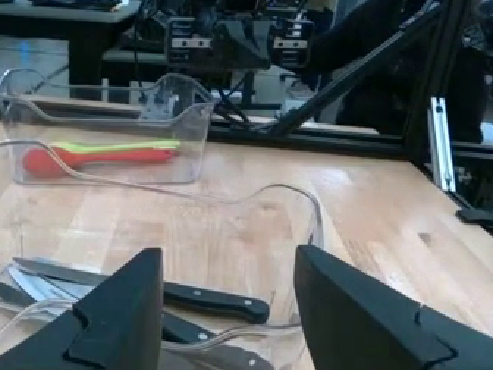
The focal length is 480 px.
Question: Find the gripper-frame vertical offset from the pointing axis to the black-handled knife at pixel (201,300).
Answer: 15 centimetres down.

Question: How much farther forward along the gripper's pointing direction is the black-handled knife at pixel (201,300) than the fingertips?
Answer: 20 centimetres.

